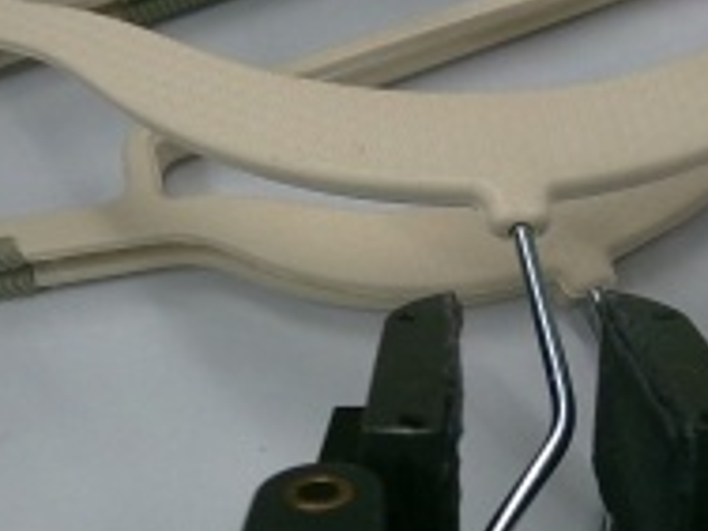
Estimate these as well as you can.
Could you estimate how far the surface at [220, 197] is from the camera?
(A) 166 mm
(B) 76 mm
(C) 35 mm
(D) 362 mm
A
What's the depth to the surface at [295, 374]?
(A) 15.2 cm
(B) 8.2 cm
A
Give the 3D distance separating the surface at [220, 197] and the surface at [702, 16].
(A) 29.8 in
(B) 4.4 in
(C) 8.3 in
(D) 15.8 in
B
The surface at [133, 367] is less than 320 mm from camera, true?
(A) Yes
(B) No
A
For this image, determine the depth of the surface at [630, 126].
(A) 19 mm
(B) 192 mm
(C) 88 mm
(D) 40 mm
C
